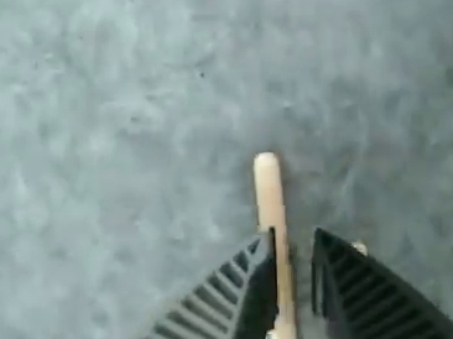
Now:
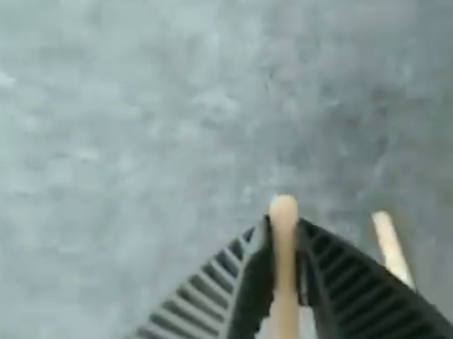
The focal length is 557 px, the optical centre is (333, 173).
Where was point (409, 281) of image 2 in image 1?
hidden
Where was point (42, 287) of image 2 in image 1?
out of view
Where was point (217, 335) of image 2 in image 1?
on the gripper
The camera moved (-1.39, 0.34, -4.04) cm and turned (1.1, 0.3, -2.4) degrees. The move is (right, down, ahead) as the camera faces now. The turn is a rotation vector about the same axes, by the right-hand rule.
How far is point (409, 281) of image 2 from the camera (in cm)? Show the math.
In image 1: hidden, so can't triangulate
Depth ≈ 16.4 cm
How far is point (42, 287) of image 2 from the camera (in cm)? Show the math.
In image 1: out of view, so can't triangulate
Depth ≈ 17.2 cm
